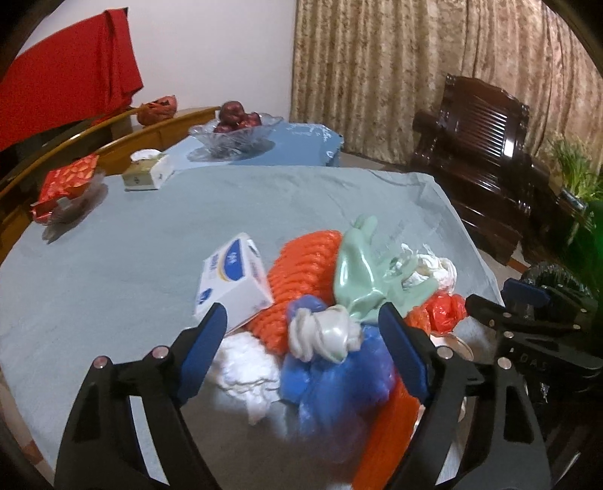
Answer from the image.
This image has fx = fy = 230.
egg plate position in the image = not in view
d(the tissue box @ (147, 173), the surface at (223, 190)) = 20 cm
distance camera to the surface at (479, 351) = 17 cm
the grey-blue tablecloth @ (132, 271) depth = 26 cm
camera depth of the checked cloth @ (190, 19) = no checked cloth in view
